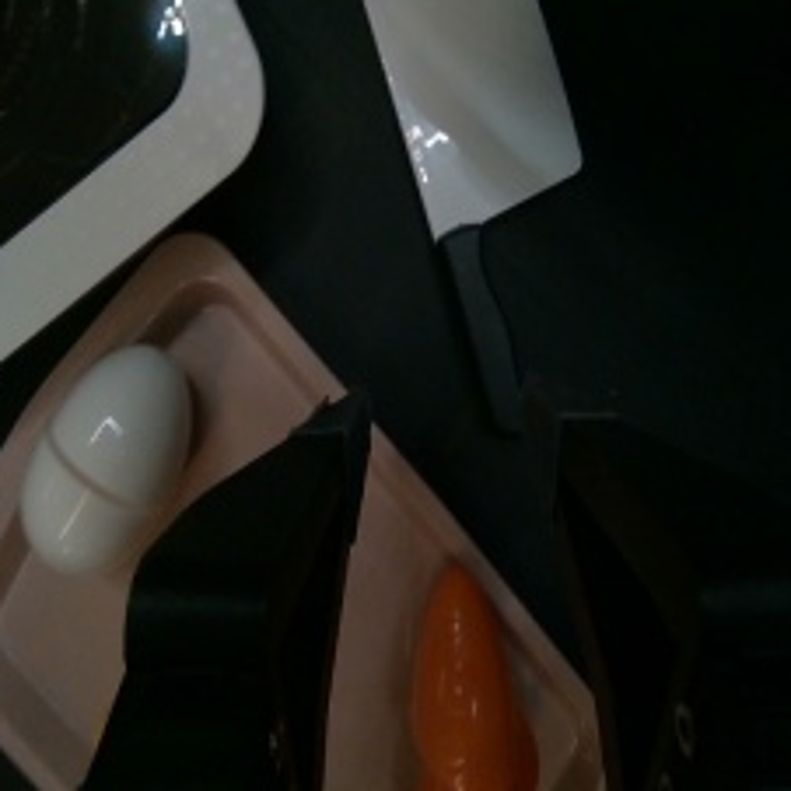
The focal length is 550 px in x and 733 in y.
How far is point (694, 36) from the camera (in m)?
0.17
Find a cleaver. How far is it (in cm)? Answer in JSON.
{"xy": [446, 61], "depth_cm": 16.6}
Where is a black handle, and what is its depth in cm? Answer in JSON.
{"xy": [495, 330], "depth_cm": 16.5}
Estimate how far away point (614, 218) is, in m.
0.17
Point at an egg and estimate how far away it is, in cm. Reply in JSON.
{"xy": [106, 456], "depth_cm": 13.0}
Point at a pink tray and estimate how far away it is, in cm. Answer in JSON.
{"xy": [376, 596], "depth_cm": 16.4}
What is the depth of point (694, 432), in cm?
17.3
